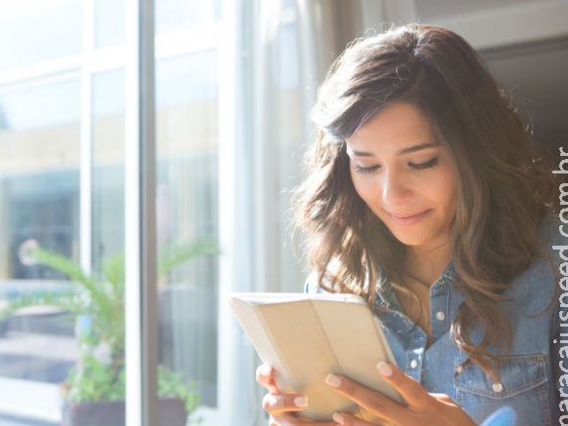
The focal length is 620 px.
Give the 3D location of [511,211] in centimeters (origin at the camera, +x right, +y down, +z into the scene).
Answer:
(32, 0, 87)

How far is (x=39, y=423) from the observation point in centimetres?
197

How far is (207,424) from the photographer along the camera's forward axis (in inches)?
83.3

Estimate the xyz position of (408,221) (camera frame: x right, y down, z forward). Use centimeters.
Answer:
(17, 1, 86)

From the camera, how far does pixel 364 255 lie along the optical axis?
3.29ft

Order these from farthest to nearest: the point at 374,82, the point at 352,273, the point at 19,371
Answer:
the point at 19,371
the point at 352,273
the point at 374,82

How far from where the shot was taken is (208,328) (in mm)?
2136

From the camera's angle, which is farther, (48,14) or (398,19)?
(48,14)

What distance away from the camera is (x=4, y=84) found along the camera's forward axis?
78.3 inches

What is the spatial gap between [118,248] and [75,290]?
0.20 m

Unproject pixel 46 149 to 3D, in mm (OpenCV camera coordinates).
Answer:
(-812, -216, 2120)

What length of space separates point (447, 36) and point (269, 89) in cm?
111

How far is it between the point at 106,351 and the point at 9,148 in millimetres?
737

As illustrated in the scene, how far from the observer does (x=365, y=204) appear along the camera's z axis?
0.99 m

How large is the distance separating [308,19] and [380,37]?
897 mm

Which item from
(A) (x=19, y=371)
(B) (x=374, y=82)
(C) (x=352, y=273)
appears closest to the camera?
(B) (x=374, y=82)

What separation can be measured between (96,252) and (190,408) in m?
0.61

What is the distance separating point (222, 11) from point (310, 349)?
1.72 meters

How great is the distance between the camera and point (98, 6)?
2.15m

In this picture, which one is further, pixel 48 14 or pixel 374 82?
pixel 48 14

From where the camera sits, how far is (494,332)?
2.77 feet

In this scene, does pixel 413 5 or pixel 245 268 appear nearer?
pixel 413 5

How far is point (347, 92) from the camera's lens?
84 centimetres
